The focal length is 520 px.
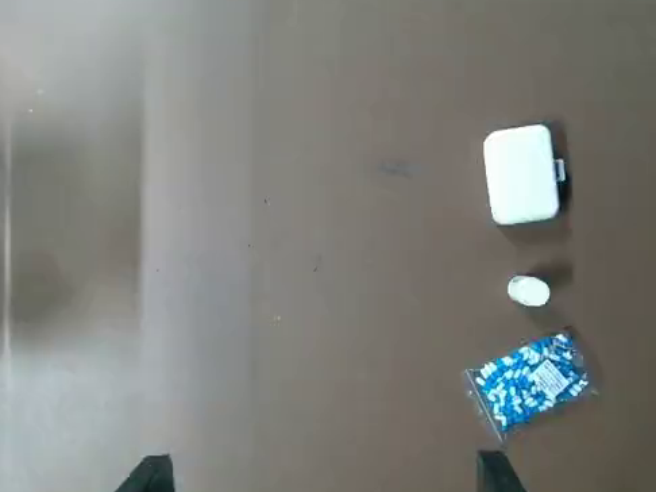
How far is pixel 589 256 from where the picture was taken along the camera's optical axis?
0.62 meters

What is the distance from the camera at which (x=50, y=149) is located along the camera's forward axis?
2.126 ft

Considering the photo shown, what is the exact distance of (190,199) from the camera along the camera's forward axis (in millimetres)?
640

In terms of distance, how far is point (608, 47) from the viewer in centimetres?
61.7

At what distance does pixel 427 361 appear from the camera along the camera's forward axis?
2.057ft

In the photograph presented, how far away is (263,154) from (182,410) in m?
0.33

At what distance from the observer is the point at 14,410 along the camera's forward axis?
0.65 m

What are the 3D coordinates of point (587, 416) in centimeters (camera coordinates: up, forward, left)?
(-21.1, 61.7, -32.2)

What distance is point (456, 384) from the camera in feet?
2.05

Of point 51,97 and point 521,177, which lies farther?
point 51,97

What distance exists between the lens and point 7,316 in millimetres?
652

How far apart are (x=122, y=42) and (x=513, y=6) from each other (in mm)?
467

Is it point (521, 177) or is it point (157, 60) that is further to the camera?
point (157, 60)

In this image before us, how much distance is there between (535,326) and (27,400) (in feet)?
2.07

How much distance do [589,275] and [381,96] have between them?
0.33 m

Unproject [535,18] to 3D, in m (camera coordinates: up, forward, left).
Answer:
(0.271, 0.621, -0.247)

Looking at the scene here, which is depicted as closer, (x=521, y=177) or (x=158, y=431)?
(x=521, y=177)

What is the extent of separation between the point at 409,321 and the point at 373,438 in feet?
0.50

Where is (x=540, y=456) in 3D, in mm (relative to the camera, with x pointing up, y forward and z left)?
(-261, 620, -264)

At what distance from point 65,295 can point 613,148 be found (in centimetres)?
68.7

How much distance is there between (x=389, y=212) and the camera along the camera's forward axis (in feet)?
2.06
